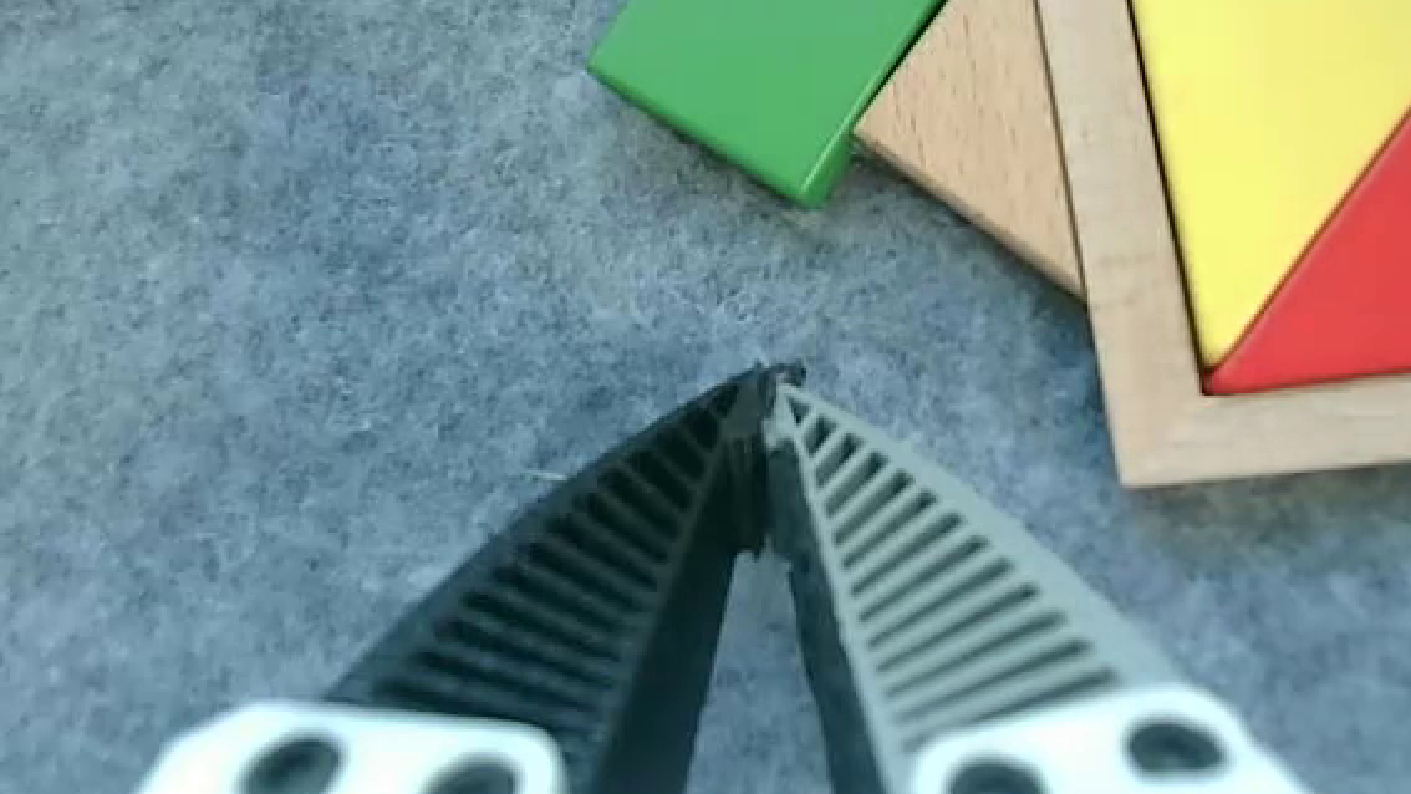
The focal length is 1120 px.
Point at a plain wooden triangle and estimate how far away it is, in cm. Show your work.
Position in the image: (959, 120)
Edge pixels: (857, 137), (1050, 103)
Apparent size = √((1050 - 857)² + (137 - 103)²) = 196 px
Physical size ≈ 2.3 cm
Distance from the camera = focal length × physical size / apparent size = 1120 × 2.3 / 196 = 13.1 cm
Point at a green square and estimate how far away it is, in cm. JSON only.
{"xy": [777, 8], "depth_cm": 14.1}
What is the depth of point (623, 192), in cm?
15.4
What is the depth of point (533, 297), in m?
0.15
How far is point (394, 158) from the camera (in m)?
0.17
